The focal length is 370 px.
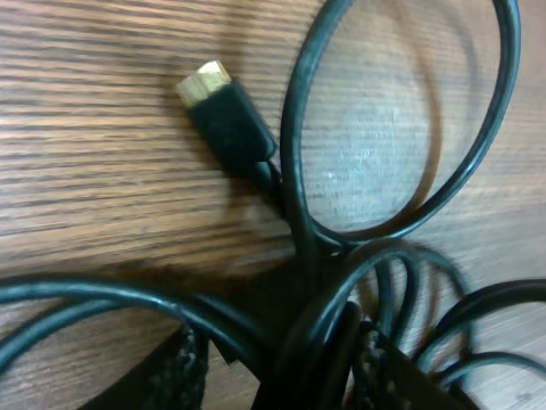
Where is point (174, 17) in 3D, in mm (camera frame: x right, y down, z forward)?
(-24, -46, 92)

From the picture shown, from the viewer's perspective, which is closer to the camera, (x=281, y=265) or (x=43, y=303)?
(x=43, y=303)

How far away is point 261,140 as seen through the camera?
97 mm

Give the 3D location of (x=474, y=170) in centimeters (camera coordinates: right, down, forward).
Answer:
(8.3, -1.4, 14.9)

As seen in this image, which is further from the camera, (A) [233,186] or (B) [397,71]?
(B) [397,71]

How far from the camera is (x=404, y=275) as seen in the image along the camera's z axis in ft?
0.473

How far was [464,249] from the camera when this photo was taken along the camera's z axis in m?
0.167

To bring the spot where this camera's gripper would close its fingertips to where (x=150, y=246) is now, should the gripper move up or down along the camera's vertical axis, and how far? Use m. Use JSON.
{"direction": "up", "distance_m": 0.023}

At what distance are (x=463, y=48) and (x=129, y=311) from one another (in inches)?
5.98

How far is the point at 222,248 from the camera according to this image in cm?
10.9

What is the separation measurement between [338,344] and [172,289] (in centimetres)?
4.5

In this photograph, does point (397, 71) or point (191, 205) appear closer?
point (191, 205)

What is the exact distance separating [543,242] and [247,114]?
19.7 cm

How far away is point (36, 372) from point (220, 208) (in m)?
0.061

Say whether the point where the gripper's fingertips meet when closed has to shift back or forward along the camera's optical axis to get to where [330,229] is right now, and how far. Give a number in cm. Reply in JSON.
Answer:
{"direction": "forward", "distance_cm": 3.2}

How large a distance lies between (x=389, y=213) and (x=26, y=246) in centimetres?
11.5

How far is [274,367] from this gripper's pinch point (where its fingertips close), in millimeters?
9

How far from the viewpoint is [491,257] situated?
0.179 meters

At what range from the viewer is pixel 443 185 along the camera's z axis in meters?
0.152

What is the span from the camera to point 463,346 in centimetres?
17.6

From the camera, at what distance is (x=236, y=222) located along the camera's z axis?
110 mm

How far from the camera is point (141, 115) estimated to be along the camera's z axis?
9.2 centimetres

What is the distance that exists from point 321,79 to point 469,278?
123 mm

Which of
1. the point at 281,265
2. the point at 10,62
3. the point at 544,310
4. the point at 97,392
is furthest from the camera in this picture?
the point at 544,310

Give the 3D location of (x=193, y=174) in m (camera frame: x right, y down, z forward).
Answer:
(-0.021, -0.008, 0.101)

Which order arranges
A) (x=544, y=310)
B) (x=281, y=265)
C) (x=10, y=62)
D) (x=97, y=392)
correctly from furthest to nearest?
(x=544, y=310) > (x=281, y=265) > (x=97, y=392) > (x=10, y=62)

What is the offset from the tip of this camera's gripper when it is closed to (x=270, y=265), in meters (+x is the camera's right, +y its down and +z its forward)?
(-0.003, -0.015, 0.023)
